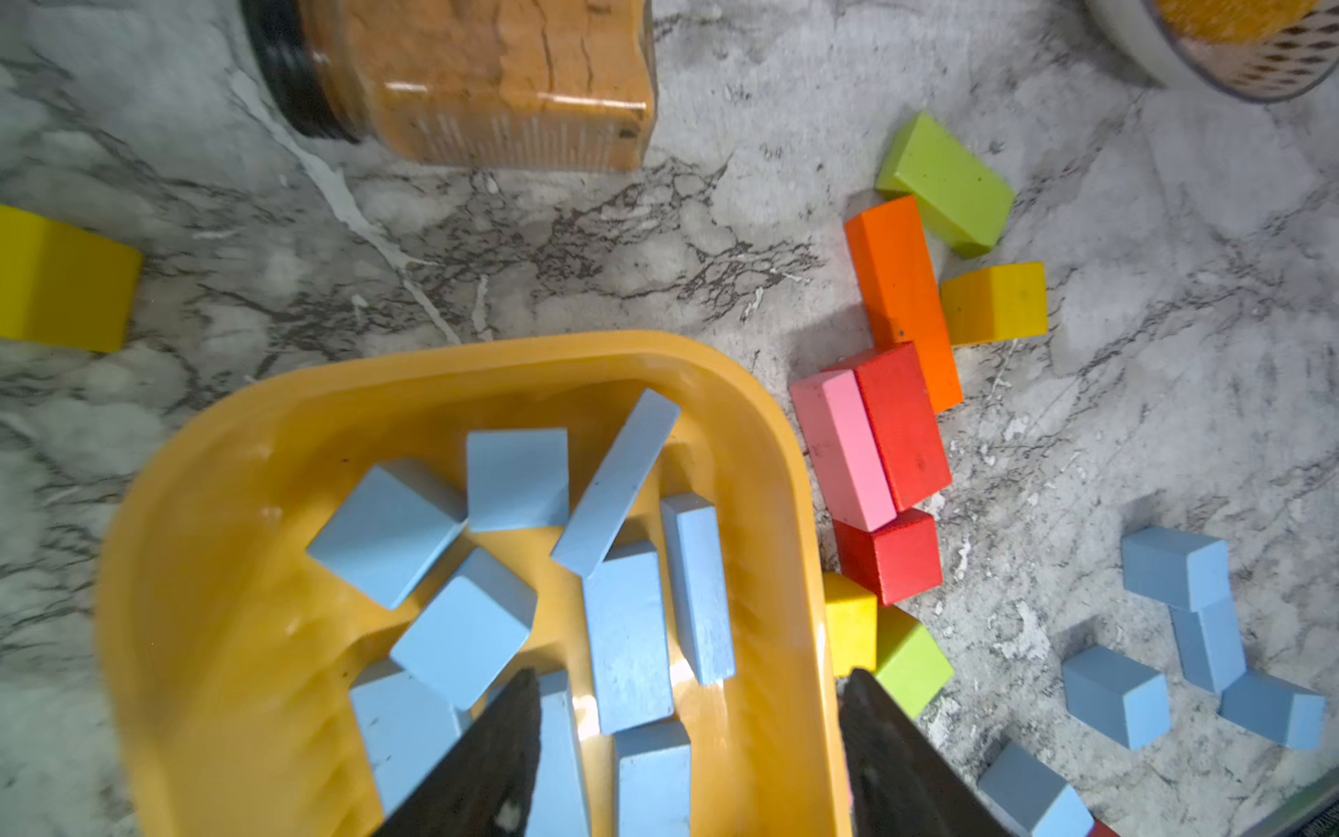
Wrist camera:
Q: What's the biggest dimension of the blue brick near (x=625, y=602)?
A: Approx. 6 cm.
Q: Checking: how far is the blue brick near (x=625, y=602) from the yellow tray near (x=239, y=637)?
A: Approx. 11 cm.
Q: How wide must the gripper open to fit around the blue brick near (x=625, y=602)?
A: Approx. 3 cm.
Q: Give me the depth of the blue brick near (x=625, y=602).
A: Approx. 17 cm.
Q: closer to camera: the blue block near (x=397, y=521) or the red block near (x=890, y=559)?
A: The blue block.
